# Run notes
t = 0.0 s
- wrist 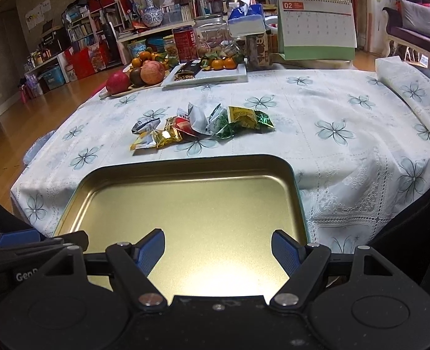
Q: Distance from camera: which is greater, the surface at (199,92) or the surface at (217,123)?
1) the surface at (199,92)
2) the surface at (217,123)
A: 1) the surface at (199,92)
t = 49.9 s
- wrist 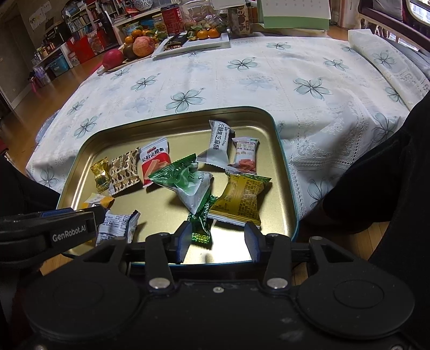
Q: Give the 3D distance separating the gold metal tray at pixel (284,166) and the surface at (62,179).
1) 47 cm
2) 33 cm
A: 1) 47 cm
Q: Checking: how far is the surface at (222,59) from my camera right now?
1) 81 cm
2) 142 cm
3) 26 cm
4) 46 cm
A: 4) 46 cm
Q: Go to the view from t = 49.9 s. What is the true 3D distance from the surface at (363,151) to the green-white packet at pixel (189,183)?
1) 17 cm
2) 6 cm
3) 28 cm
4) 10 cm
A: 3) 28 cm
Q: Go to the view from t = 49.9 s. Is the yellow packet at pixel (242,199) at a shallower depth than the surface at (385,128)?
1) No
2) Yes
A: 2) Yes
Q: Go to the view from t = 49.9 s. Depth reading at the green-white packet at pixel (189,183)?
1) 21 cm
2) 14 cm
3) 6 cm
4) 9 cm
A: 1) 21 cm
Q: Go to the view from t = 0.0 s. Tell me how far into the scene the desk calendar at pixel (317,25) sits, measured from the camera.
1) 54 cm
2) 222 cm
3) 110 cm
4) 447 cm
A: 1) 54 cm
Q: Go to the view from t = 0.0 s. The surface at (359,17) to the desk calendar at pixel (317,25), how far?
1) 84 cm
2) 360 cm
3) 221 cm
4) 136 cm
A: 3) 221 cm
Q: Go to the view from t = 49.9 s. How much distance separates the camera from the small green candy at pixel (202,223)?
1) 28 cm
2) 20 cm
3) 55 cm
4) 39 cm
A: 2) 20 cm
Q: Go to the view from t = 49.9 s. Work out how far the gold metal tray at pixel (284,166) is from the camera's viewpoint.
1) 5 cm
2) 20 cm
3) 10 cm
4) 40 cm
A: 2) 20 cm
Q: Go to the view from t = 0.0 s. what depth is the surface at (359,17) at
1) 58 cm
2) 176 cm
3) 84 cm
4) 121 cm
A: 2) 176 cm
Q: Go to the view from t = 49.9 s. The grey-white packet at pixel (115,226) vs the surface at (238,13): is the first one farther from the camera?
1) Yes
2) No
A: 2) No
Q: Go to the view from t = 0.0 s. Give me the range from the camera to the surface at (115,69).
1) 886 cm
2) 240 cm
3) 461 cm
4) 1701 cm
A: 2) 240 cm
